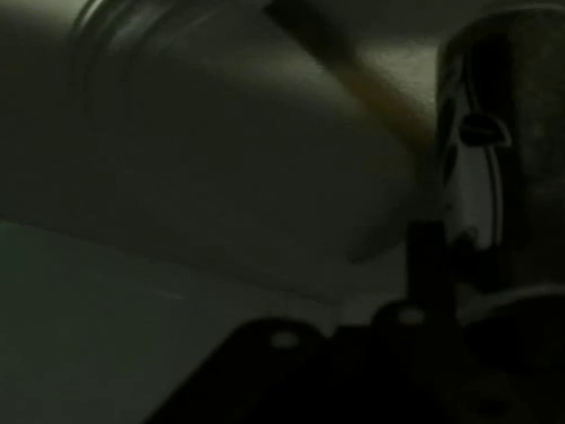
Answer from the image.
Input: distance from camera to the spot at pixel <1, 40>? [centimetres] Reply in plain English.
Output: Its depth is about 27.4 centimeters.
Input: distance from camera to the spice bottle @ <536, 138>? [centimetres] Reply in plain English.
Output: Its depth is about 15.9 centimeters.
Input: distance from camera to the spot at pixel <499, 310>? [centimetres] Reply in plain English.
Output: Its depth is about 14.3 centimeters.
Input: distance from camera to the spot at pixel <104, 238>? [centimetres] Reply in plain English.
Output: Its depth is about 43.8 centimeters.
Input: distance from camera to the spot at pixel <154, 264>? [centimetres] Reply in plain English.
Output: Its depth is about 45.9 centimeters.
